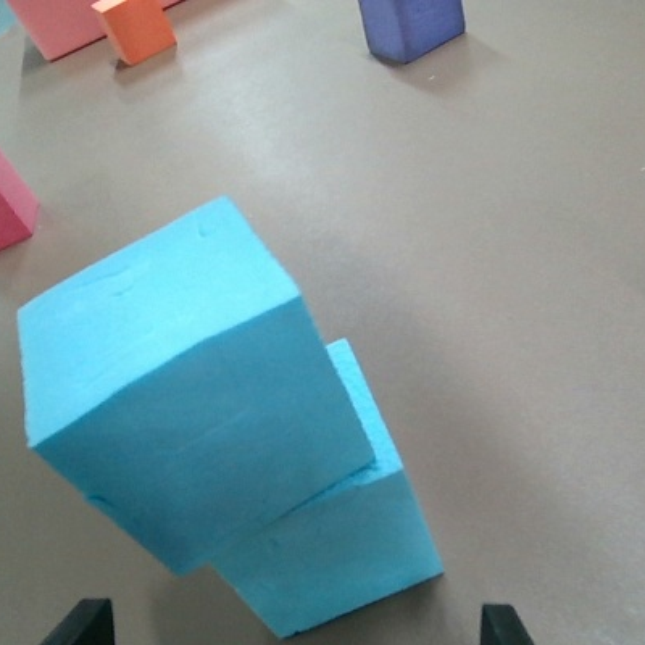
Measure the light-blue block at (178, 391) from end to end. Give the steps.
True size ≈ 7.8 cm
Endpoints: (100, 262), (260, 525)
Size in pixels = √((260 - 100)² + (525 - 262)²) = 308 px
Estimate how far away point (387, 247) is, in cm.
34.1
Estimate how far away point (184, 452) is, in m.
0.14
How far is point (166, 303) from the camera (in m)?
0.14
